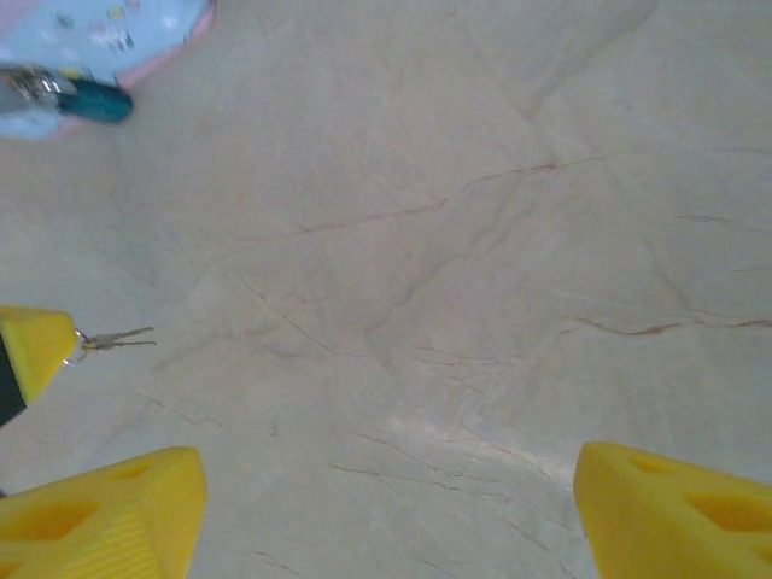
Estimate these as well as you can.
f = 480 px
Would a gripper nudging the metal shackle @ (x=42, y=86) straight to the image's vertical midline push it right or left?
right
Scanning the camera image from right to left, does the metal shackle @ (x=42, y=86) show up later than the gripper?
yes
